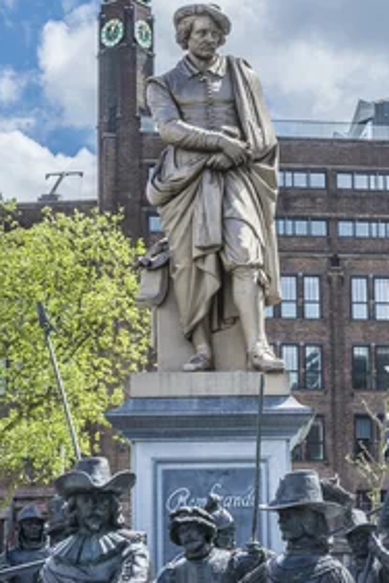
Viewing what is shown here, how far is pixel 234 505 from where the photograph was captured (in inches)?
415

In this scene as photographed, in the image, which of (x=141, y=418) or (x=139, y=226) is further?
(x=139, y=226)

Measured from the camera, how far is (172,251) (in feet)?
38.6

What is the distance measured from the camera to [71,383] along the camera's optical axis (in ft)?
99.1

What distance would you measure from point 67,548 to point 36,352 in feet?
78.2

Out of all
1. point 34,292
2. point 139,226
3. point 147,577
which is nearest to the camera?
point 147,577

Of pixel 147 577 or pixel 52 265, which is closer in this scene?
pixel 147 577

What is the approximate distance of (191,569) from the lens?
339 inches

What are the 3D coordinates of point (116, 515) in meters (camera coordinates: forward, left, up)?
(6.78, 0.44, -1.28)

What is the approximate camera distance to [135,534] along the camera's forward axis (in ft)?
21.8

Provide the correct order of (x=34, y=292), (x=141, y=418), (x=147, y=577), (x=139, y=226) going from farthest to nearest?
(x=139, y=226), (x=34, y=292), (x=141, y=418), (x=147, y=577)

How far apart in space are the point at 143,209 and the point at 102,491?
166ft

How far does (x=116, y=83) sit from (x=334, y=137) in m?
11.1

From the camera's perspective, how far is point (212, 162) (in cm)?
1176

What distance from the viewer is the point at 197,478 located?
35.1ft

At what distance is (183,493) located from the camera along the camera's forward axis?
420 inches

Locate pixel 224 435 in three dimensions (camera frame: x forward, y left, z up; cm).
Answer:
(1079, -27, -130)

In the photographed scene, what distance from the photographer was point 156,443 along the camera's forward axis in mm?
10807

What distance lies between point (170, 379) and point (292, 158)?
48825 mm

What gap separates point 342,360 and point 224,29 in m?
45.9

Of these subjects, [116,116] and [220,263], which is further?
[116,116]

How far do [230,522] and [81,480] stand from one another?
276 cm

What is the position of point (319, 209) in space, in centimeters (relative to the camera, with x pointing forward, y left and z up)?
(5851, -609, 397)
